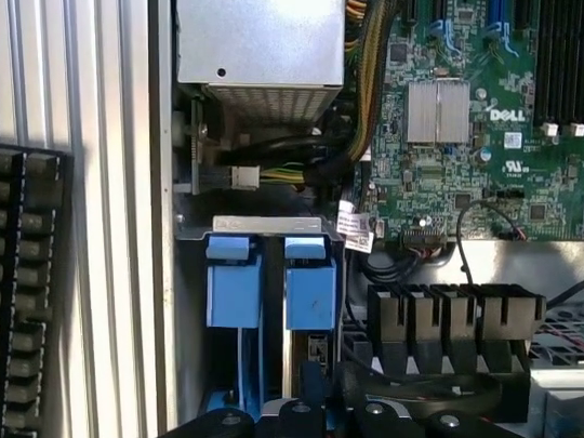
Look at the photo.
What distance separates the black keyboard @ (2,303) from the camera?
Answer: I'd say 300 millimeters.
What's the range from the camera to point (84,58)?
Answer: The depth is 311 millimeters.
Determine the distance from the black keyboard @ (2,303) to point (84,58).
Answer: ~186 millimeters
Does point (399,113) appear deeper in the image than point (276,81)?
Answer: yes
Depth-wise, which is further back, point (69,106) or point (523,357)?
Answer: point (69,106)
